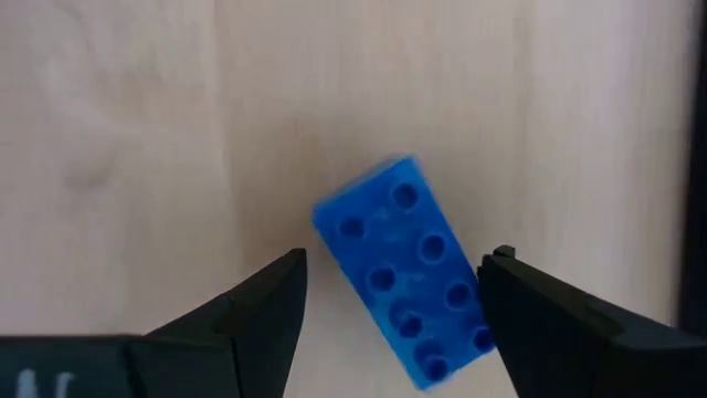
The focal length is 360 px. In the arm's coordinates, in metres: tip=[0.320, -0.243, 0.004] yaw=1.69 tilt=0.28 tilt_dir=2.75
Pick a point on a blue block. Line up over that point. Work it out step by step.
Blue block: at (408, 284)
Spot straight below the gripper: (388, 261)
Error right in the picture ≈ 0.002 m
Error up in the picture ≈ -0.003 m
Picture right, in the arm's axes = (cos(yaw), sin(yaw)) = (cos(1.69), sin(1.69)) = (-0.119, 0.993)
Picture up, in the arm's axes = (-sin(yaw), cos(yaw)) = (-0.993, -0.119)
Move = error right × picture right + error up × picture up = 0.002 × (-0.119, 0.993) + (-0.003) × (-0.993, -0.119) = (0.003, 0.002) m
Goal = tip + move = (0.320, -0.243) + (0.003, 0.002) = (0.323, -0.241) m
Length of the move = √(0.003² + 0.002²) = 0.004 m
Lined up before moving (within 0.02 m)? 0.004 < 0.02, so yes
